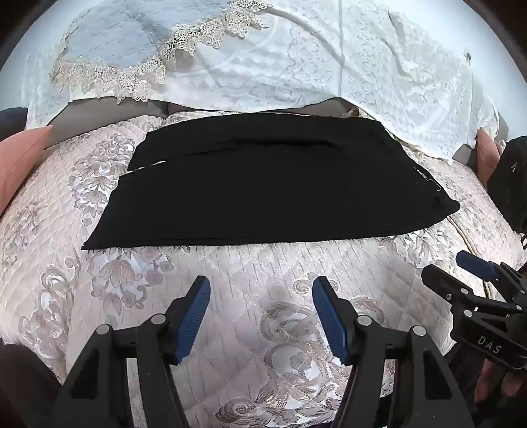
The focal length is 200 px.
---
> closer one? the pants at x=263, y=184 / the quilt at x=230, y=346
The quilt.
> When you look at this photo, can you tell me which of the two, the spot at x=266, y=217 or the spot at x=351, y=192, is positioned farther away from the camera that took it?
The spot at x=351, y=192.
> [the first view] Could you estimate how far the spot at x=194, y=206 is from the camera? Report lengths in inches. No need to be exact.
8 in.
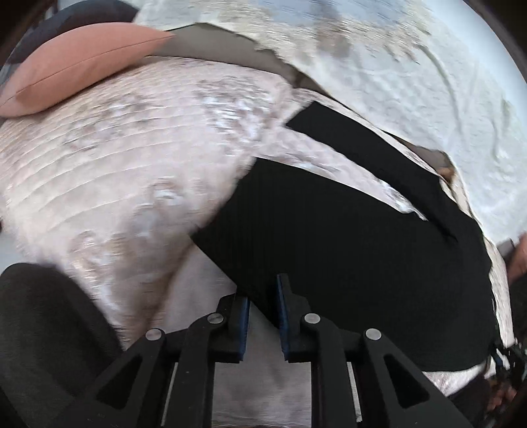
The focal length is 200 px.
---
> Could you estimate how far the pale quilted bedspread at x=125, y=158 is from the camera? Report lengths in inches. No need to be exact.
6 in.
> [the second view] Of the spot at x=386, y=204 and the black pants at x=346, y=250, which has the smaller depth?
The black pants at x=346, y=250.
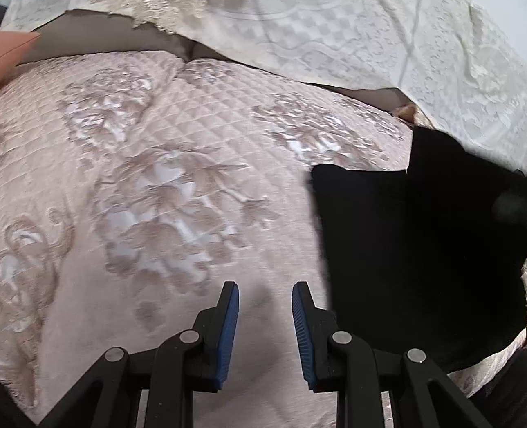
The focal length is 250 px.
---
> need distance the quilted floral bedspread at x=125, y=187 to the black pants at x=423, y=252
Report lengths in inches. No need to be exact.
11 in.
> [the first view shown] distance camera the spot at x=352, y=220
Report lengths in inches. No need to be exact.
8 in.
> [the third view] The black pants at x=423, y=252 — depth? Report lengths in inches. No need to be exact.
8 in.
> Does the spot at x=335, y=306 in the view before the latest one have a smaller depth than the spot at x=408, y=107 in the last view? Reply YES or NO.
YES.
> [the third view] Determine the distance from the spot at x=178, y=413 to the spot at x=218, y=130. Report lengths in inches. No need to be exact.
10 in.
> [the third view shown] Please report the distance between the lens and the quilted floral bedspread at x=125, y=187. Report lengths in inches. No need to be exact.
7 in.
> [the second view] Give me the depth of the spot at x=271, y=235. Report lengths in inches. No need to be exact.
6 in.
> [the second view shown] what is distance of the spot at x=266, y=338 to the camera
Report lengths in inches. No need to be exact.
4 in.
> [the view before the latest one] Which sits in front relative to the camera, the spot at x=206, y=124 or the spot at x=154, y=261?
The spot at x=154, y=261.
